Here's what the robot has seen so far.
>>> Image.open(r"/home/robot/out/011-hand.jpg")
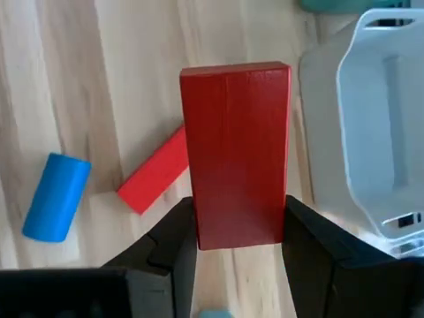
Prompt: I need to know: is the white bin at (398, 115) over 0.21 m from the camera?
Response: Yes

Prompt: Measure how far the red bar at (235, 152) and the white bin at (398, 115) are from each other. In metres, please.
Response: 0.343

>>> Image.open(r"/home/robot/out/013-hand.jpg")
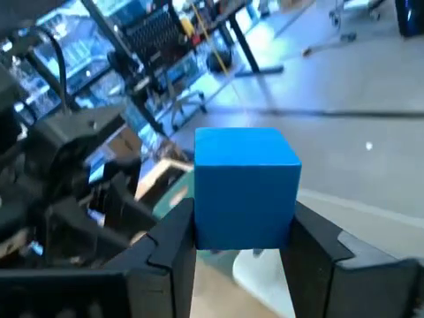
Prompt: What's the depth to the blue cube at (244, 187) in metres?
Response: 0.079

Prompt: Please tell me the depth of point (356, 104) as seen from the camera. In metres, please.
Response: 2.080

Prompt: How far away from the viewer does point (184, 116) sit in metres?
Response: 3.605

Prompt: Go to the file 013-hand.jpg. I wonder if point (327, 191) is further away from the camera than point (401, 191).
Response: Yes

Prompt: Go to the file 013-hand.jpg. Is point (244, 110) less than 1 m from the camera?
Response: No

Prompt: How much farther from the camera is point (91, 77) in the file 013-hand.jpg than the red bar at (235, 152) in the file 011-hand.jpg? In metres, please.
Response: 2.622

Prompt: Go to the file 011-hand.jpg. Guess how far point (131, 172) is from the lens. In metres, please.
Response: 0.248

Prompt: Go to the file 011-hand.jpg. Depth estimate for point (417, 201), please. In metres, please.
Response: 0.324

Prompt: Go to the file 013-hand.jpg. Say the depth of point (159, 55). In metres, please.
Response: 2.441

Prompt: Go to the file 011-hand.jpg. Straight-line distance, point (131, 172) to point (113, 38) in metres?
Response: 0.115

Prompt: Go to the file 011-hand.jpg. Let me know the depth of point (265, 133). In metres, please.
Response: 0.082

